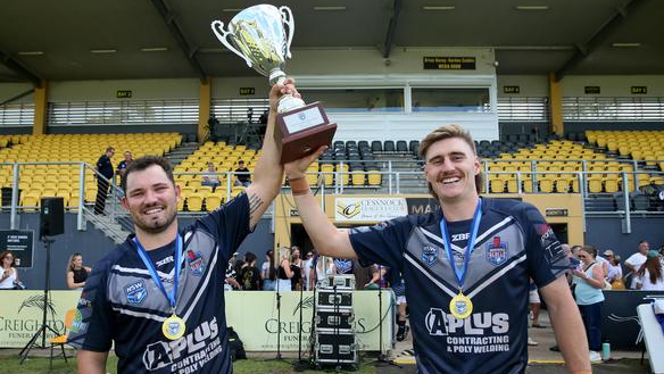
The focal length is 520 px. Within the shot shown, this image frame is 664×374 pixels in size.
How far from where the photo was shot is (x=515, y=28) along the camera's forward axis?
62.5ft

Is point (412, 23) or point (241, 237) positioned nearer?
point (241, 237)

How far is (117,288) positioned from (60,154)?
19.8 metres

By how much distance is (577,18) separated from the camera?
18.2 m

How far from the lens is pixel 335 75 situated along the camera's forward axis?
2020 cm

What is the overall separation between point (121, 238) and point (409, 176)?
8.55m

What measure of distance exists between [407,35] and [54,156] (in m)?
14.0

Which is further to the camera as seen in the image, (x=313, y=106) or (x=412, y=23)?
(x=412, y=23)

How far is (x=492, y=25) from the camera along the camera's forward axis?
18.8m

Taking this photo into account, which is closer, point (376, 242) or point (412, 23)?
point (376, 242)

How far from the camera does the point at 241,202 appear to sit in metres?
2.47

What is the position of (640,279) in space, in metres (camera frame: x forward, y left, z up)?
(9.29, -5.56, -1.66)

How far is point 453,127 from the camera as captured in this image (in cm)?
210

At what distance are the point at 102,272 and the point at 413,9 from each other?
56.2 ft

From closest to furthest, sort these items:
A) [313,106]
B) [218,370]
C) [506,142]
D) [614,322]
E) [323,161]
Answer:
[218,370], [313,106], [614,322], [323,161], [506,142]

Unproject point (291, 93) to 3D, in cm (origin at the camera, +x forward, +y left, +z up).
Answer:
(264, 21, 48)

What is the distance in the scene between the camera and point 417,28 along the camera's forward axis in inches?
744

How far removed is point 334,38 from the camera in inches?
773

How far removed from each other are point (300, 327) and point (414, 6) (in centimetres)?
1289

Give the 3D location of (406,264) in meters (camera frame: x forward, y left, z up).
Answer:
(2.15, -0.31, -0.32)

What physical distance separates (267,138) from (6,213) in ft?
38.7

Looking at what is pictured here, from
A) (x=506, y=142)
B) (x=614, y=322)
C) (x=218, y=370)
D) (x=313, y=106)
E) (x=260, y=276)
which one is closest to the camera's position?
(x=218, y=370)

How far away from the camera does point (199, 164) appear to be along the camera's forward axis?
695 inches
